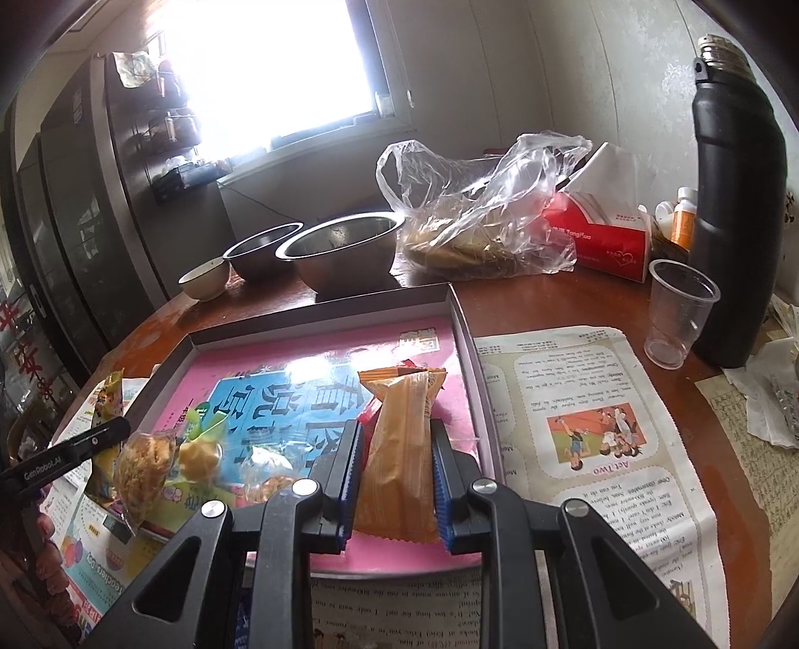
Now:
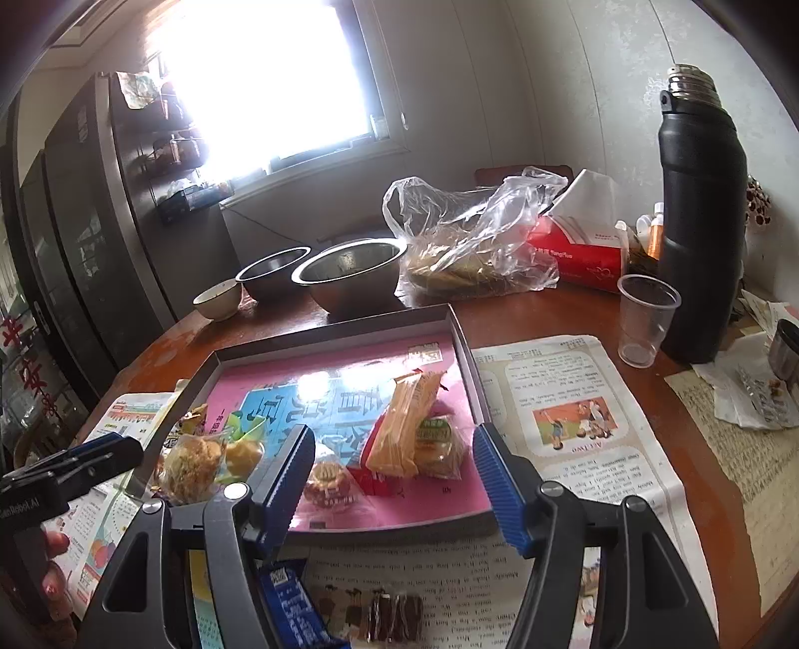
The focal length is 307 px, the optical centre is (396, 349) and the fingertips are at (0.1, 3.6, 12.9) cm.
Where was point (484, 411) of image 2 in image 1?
[487, 416]
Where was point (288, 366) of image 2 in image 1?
[265, 352]
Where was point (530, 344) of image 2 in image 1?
[543, 335]
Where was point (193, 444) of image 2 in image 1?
[140, 444]
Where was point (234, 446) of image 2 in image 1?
[188, 446]
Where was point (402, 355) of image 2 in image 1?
[392, 342]
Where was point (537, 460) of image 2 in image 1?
[550, 482]
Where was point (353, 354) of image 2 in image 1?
[337, 340]
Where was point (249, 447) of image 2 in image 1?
[204, 449]
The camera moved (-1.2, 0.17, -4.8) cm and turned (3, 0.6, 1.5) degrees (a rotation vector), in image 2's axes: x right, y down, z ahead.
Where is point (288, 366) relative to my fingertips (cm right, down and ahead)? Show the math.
Match in image 1: (265, 352)
Lens distortion: too large to triangulate
Depth by eye ≈ 33.1 cm
Right of the camera ≈ -12.2 cm
Down from the camera ≈ 2.0 cm
Offset = (right, down, depth) - fingertips = (-12.2, 2.0, 33.1) - (0.1, 3.6, 12.9) = (-12.3, -1.6, 20.2) cm
If I closed now, would that point be between the fingertips? no
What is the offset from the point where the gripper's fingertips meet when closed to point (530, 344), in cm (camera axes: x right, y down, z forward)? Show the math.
Match in image 1: (543, 335)
Lens distortion: small
With the camera's turn undone = (543, 335) rotated by (-3, -0.6, -1.5) degrees = (539, 347)
Disparity in x = 539 - 530 = 9 px, too small to triangulate
Depth by eye ≈ 29.3 cm
Right of the camera ≈ 13.7 cm
Down from the camera ≈ -0.5 cm
Offset = (right, down, depth) - fingertips = (13.7, -0.5, 29.3) - (0.1, 3.6, 12.9) = (13.6, -4.1, 16.4) cm
If I closed now, would that point be between the fingertips? no
